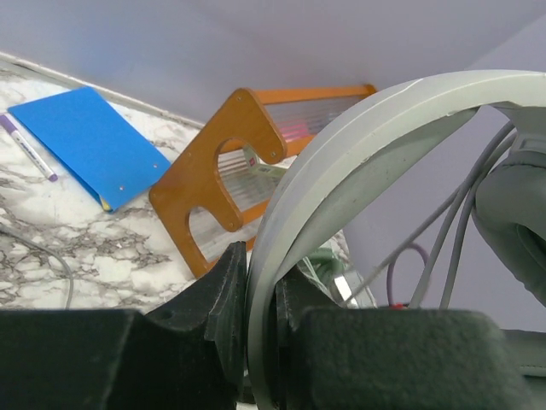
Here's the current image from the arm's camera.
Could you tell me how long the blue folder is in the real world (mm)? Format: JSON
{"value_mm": 225}
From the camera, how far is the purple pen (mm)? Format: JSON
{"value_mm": 507}
